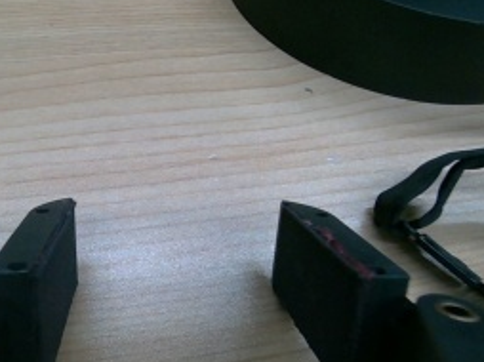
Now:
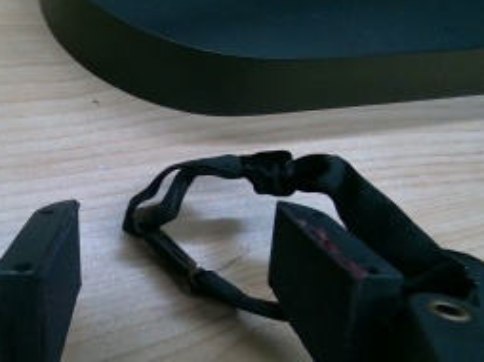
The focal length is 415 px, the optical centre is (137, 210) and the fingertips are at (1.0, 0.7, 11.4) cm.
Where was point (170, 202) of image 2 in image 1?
[439, 200]
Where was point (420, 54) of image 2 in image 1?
out of view
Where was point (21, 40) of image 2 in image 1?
[216, 28]
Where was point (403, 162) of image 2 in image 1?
out of view
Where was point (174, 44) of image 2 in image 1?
[413, 12]
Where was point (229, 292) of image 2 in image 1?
out of view
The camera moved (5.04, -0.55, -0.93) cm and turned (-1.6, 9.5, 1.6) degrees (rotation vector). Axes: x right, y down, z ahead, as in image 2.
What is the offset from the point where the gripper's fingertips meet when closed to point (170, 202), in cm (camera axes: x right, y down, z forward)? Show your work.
Match in image 1: (439, 200)
Lens distortion: small
With the camera's turn undone = (439, 200) rotated by (1.6, -9.5, -1.6) degrees = (344, 183)
Shift in x = 344 − 170 = 174 px
Pixels from centre = 344 − 137 = 207 px
Depth = (focal length × move right − pixels from centre × move ahead) / shift = (415 × 5.04 − 207 × (-0.93)) / 174 = (2091.6 − (-192.51)) / 174 = 2284.11 / 174 = 13.1 cm
Right of the camera = (x − centre x) × depth / focal length = (170 − 137) × 13.1 / 415 = 1.0 cm
Down from the camera = (y − centre y) × depth / focal length = (202 − 210) × 13.1 / 415 = -0.3 cm
From the fingertips = (right, down, depth) − fingertips = (1.0, -0.3, 13.1) − (1.0, 0.7, 11.4) = (0.0, -1.0, 1.7) cm
Between the fingers? no
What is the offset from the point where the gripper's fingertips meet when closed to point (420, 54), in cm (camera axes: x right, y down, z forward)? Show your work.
Match in image 1: out of view, so can't triangulate
Depth by eye ≈ 15.5 cm
Right of the camera = (x − centre x) × depth / focal length = (420 − 137) × 15.5 / 415 = 10.6 cm
Down from the camera = (y − centre y) × depth / focal length = (54 − 210) × 15.5 / 415 = -5.8 cm
From the fingertips = (right, down, depth) − fingertips = (10.6, -5.8, 15.5) − (1.0, 0.7, 11.4) = (9.6, -6.5, 4.1) cm
Between the fingers? no
